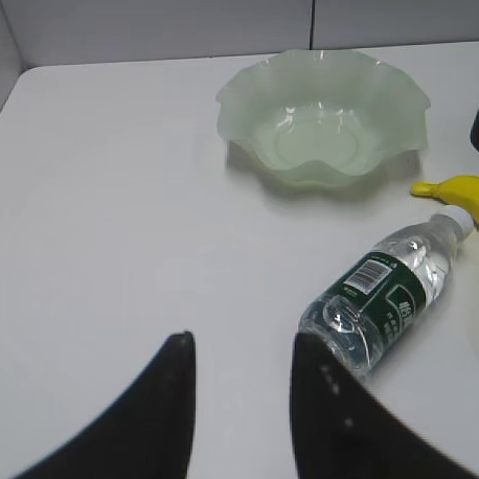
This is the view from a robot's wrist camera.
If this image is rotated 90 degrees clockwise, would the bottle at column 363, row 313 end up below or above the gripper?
below

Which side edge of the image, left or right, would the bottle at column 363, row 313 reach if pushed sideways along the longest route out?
left

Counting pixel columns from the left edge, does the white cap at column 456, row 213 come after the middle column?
yes

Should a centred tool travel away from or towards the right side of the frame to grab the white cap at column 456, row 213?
towards

